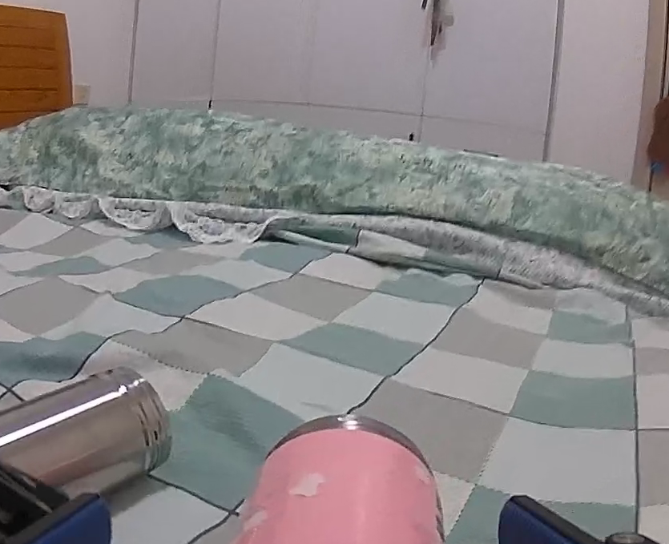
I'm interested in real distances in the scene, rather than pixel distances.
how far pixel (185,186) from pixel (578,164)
Approximately 1393 mm
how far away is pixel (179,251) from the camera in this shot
Approximately 798 mm
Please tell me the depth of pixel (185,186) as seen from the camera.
Approximately 1032 mm
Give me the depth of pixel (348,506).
Approximately 181 mm
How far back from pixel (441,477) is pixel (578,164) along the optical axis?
Approximately 1546 mm
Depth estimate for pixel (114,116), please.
Approximately 1285 mm
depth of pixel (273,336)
Approximately 525 mm
